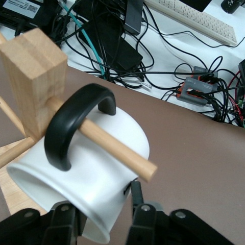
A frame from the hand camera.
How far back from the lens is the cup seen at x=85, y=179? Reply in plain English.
From the lens, the cup seen at x=85, y=179 is about 128 mm away.
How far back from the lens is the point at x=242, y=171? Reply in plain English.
From the lens, the point at x=242, y=171 is about 559 mm away.
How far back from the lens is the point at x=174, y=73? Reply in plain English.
From the lens, the point at x=174, y=73 is about 567 mm away.
